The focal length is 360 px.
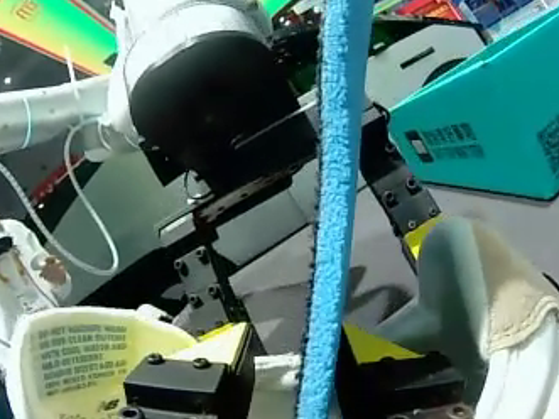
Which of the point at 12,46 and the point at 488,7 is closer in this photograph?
the point at 12,46

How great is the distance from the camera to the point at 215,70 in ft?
0.436

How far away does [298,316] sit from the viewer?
42.2cm

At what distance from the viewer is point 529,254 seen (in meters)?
0.225

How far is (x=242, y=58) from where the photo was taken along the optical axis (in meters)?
0.134

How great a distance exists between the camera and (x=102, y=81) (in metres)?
0.590

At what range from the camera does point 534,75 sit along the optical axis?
24.1cm

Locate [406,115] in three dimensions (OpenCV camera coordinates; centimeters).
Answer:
(18.1, -13.5, 48.1)

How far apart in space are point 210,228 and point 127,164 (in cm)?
266.3

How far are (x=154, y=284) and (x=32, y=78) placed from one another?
535.5 cm

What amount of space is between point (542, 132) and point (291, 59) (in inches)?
106.21

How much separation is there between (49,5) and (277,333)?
6499mm

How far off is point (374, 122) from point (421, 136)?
1.162 ft

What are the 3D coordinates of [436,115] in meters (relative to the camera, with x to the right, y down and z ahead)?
(0.188, -0.112, 0.390)

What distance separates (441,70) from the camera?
7.942 feet

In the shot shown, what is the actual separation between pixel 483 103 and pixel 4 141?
2.152ft

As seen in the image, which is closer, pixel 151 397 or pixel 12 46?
pixel 151 397

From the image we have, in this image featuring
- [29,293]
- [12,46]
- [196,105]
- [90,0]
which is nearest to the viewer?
[196,105]

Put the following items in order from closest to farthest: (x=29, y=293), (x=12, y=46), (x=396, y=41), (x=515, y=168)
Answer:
(x=515, y=168)
(x=29, y=293)
(x=396, y=41)
(x=12, y=46)

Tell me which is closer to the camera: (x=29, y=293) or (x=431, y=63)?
(x=29, y=293)

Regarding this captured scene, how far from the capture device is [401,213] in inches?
5.89

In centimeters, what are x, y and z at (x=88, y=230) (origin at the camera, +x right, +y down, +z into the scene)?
(-150.6, 17.5, 254.3)

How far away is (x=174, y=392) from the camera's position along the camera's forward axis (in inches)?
2.86
